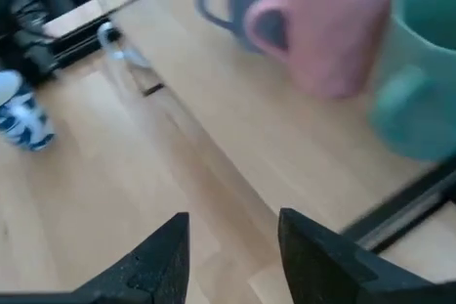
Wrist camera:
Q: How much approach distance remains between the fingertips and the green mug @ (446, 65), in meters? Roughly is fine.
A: approx. 0.08 m
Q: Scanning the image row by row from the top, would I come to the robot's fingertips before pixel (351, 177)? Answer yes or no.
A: no
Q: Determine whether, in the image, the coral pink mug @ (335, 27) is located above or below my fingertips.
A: above
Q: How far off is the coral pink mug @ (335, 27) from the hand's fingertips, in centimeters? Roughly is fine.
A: approx. 18 cm
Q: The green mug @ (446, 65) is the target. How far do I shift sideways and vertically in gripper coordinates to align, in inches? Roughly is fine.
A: right 5 in, up 2 in
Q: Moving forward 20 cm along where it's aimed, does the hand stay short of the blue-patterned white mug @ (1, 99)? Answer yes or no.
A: yes
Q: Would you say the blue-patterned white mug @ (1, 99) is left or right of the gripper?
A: left
